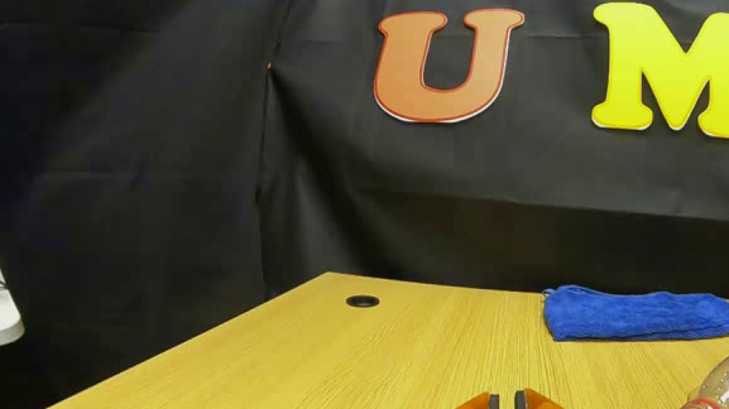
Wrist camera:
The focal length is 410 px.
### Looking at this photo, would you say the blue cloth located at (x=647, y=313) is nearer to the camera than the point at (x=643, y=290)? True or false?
True.

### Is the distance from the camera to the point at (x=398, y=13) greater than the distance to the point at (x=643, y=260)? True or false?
True.

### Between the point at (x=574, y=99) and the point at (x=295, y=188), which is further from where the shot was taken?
My answer is the point at (x=295, y=188).

